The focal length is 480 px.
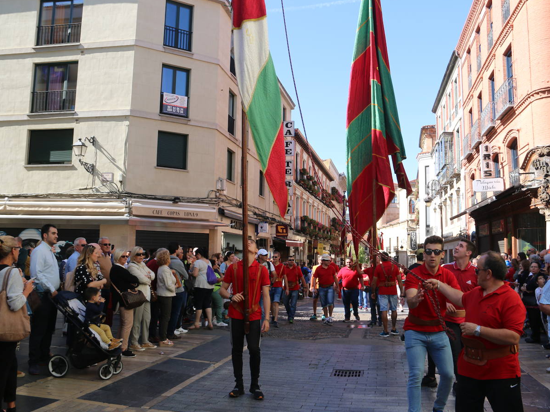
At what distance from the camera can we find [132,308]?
302 inches

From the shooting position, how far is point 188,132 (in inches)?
786

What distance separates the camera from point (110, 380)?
20.7ft

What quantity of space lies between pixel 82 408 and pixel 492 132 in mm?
20996

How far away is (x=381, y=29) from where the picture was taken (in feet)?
23.4

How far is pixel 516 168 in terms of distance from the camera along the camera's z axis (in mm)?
18581

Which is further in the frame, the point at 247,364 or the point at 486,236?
the point at 486,236

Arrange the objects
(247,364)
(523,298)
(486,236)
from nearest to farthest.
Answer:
(247,364) < (523,298) < (486,236)

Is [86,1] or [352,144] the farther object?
[86,1]

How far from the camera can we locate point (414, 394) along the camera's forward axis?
446cm

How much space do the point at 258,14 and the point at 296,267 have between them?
365 inches

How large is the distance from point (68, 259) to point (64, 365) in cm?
247

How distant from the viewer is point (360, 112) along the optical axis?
6.77 m

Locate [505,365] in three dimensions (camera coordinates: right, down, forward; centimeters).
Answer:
(167, 116, 348)

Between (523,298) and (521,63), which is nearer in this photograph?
(523,298)

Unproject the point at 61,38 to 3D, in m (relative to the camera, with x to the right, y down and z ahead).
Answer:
(-8.79, -6.92, 19.86)

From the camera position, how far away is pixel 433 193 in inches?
1514

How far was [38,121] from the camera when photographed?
19393mm

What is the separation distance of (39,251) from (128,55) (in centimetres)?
1433

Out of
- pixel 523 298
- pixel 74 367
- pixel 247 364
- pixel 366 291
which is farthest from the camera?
pixel 366 291

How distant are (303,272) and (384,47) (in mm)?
16406

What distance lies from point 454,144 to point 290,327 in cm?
2303

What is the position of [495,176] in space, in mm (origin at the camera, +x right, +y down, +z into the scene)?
(9812, -1322, 21327)
